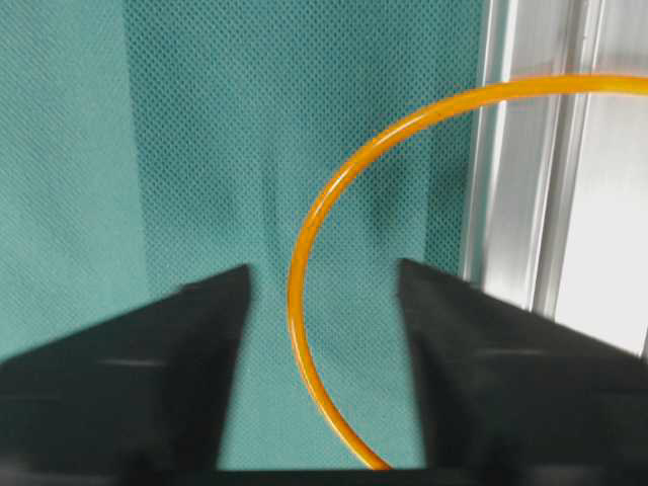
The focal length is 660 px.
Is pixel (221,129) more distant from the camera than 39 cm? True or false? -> False
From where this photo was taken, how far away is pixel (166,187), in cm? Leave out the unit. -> 18.9
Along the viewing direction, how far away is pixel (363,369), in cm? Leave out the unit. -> 20.8
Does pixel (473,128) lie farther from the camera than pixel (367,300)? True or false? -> False
